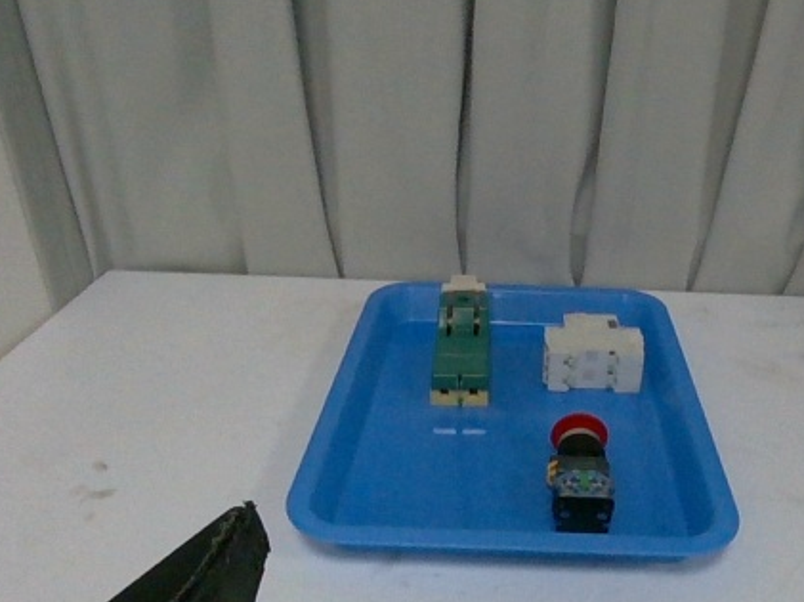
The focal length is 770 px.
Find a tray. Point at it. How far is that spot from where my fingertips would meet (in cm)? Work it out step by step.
Where the fingertips would meet: pixel (559, 514), depth ~ 10.2 cm
Tray: pixel (398, 476), depth ~ 50.9 cm
Forward = object depth - fingertip depth = 50.9 - 10.2 = 40.7 cm
Right of the fingertips ~ -7.2 cm
Down from the fingertips ~ 6.1 cm
Distance = sqrt(forward**2 + right**2 + down**2) = sqrt(40.7**2 + (-7.2)**2 + 6.1**2) = 41.8 cm
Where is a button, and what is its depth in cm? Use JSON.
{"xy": [583, 473], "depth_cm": 46.4}
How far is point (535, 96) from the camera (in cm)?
63.9
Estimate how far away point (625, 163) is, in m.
0.666
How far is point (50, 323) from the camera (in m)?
0.681
